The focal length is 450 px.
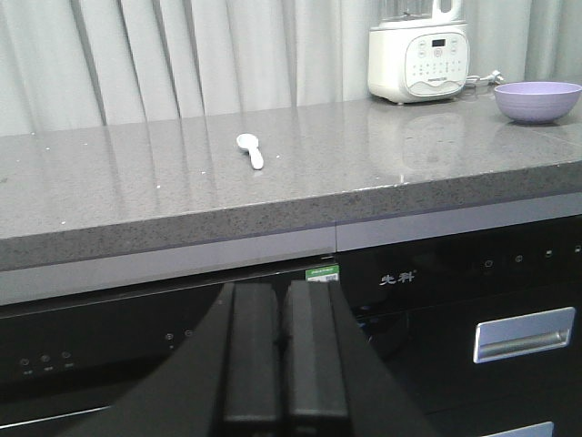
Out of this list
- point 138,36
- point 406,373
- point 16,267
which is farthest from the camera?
point 138,36

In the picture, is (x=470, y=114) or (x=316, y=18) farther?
(x=316, y=18)

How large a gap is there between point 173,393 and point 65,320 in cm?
55.9

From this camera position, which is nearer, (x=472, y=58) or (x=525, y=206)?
(x=525, y=206)

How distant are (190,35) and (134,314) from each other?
73.8cm

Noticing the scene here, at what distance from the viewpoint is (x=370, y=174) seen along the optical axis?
0.618m

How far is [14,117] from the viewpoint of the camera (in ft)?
3.512

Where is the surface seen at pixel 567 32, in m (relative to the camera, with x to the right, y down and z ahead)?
(0.782, -0.466, 1.234)

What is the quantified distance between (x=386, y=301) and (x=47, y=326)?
445 mm

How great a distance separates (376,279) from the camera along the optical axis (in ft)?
2.067

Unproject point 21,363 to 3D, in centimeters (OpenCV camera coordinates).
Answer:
(-32.6, 20.2, 56.9)

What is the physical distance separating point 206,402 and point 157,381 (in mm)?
11

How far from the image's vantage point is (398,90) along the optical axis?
1013 mm

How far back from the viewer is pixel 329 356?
87mm

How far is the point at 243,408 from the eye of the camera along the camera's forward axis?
0.252 ft

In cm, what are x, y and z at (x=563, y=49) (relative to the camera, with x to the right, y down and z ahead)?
(78.0, -42.5, 125.3)

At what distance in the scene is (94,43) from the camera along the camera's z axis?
1036 millimetres

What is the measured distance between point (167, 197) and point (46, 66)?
66.3 centimetres

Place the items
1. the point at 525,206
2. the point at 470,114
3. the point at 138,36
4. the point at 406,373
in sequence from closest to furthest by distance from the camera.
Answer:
the point at 525,206, the point at 406,373, the point at 470,114, the point at 138,36

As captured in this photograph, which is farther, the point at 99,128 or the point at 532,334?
the point at 99,128

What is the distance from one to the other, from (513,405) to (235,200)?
58.8cm

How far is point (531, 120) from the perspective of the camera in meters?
0.770

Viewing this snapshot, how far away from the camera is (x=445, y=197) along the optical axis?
0.588 metres
